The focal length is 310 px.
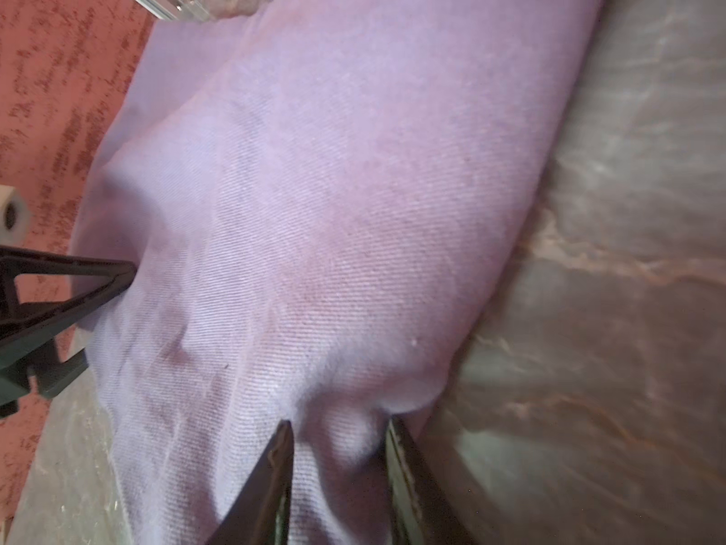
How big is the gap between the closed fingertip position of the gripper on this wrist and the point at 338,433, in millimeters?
4

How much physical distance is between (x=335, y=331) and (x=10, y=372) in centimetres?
22.0

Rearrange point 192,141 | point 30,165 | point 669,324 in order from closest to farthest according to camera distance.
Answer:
point 669,324 < point 192,141 < point 30,165

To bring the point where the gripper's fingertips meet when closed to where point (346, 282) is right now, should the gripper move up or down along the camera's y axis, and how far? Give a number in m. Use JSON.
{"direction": "up", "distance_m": 0.046}

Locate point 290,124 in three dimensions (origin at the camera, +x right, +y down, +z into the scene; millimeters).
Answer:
(-30, -57, 122)

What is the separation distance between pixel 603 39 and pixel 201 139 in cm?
17.2

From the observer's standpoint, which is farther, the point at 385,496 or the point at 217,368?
the point at 217,368

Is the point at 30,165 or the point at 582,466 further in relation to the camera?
the point at 30,165

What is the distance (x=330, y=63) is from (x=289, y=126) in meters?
0.027

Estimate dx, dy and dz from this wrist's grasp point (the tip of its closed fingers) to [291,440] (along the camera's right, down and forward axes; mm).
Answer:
(-13, -3, -7)

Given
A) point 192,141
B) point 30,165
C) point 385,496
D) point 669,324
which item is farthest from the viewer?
point 30,165

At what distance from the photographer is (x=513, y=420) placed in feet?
0.287

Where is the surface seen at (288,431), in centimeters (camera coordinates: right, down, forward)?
(-2.2, 4.3, 8.7)

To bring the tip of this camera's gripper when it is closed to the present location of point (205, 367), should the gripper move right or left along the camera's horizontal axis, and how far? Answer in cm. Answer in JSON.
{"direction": "left", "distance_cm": 6.6}

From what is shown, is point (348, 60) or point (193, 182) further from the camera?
point (193, 182)

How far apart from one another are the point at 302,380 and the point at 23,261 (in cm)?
20.5

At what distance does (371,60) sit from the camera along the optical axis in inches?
3.98

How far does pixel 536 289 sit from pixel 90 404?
400 millimetres

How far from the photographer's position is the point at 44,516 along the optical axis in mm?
312

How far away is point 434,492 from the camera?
69 millimetres

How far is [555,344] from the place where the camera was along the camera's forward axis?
85mm

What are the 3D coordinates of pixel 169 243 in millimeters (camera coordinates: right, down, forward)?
(-122, -17, 180)

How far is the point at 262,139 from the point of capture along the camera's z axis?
0.436ft

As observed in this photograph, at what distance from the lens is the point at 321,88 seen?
113 mm

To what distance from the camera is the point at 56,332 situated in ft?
0.547

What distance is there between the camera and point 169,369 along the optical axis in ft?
0.494

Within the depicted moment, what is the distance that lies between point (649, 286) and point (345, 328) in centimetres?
7.4
